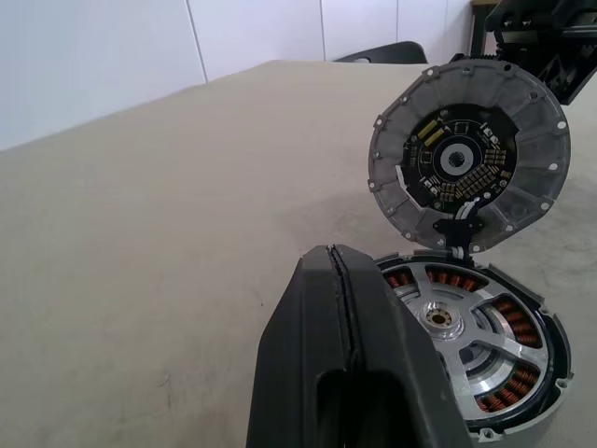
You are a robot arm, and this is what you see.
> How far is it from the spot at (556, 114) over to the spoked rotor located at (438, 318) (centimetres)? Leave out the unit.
9.7
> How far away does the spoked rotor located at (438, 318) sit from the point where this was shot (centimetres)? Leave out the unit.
14.8
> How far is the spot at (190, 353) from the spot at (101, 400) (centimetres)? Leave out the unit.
4.4
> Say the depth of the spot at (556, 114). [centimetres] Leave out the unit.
14.5
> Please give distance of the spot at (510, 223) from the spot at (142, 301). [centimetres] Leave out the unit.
20.5
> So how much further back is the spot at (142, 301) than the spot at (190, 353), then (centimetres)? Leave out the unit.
3.7
